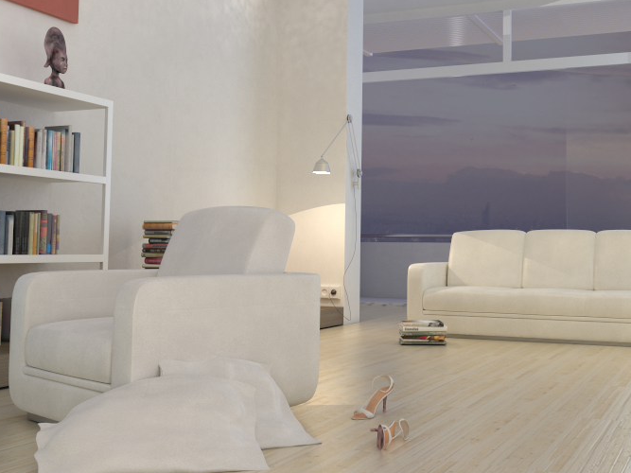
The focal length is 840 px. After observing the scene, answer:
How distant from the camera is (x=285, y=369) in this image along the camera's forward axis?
329 cm

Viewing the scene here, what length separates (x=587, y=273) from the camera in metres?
6.56

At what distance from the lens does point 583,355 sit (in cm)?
544

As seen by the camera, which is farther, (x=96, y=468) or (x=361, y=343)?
(x=361, y=343)

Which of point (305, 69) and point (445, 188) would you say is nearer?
point (305, 69)

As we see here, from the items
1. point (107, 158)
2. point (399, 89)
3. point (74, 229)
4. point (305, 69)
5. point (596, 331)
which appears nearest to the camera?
point (107, 158)

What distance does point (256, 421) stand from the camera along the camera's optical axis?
9.74ft

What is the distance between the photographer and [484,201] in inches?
580

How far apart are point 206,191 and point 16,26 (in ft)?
7.14

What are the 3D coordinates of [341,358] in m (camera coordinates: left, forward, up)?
(-0.16, 5.29, -0.76)

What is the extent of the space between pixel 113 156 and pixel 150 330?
10.5 feet

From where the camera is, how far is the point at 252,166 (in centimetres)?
747

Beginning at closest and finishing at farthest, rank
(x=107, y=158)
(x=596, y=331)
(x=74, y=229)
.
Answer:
(x=107, y=158)
(x=74, y=229)
(x=596, y=331)

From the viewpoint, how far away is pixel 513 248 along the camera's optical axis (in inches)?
272

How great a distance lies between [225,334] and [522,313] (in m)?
3.67

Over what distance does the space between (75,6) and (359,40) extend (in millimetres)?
3089

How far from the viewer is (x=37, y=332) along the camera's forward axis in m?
3.33

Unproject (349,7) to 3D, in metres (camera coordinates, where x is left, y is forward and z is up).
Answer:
(-0.31, 7.60, 2.10)

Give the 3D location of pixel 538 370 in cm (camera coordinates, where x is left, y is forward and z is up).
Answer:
(-127, 475, -77)

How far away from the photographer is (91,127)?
566 centimetres

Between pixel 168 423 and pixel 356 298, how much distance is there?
5162 mm

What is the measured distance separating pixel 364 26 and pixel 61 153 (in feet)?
21.0

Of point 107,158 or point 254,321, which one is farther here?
point 107,158
